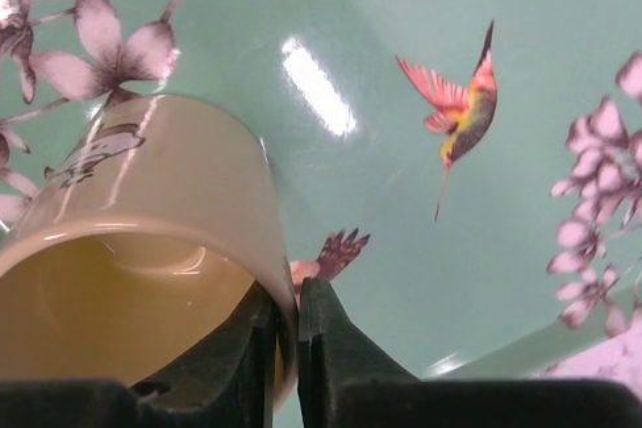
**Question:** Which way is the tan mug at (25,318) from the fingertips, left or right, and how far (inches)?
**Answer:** 2.9 inches to the left

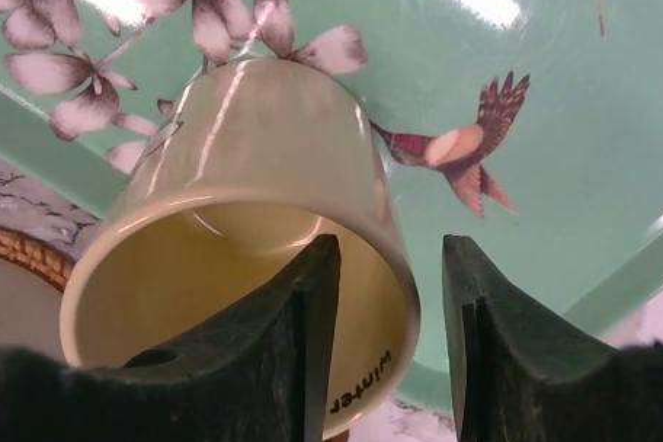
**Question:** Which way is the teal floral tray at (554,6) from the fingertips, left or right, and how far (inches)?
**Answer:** 2.3 inches to the right

